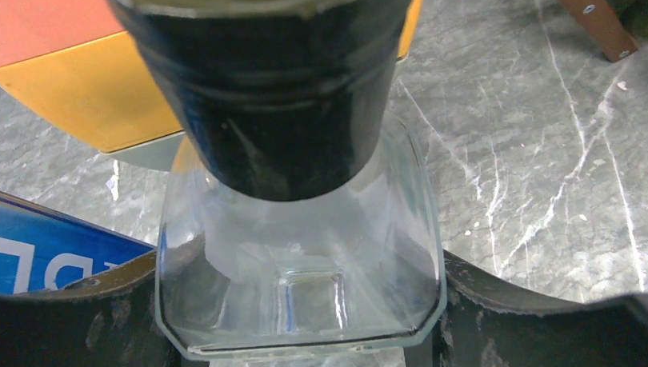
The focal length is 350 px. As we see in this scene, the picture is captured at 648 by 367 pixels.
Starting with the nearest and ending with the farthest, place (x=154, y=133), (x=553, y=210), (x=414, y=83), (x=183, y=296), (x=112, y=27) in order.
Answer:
(x=183, y=296), (x=112, y=27), (x=154, y=133), (x=553, y=210), (x=414, y=83)

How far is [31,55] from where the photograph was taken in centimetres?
15.5

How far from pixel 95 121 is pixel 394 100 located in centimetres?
24.5

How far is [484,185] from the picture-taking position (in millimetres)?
293

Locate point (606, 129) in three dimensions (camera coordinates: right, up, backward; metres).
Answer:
(0.250, 0.048, -0.300)

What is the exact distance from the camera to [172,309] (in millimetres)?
86

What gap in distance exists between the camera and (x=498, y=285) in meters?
0.079

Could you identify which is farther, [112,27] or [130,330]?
[112,27]

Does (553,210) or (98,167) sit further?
(98,167)

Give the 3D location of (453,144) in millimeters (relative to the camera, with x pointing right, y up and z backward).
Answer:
(117, 35, -310)

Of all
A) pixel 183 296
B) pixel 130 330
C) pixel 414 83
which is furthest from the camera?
pixel 414 83

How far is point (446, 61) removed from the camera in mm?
344

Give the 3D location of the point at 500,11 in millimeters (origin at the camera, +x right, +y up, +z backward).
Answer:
(186, 182, -360)

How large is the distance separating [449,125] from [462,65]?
7.0 cm

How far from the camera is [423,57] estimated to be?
0.348 meters

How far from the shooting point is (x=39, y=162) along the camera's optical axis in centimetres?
34.9

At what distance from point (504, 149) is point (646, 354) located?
0.981 feet

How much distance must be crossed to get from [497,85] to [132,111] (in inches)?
12.19

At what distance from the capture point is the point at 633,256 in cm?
26.0

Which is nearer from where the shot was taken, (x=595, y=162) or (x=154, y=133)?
(x=154, y=133)

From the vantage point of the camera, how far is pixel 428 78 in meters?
0.338

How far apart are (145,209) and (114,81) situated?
169 mm

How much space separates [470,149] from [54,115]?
0.996 feet
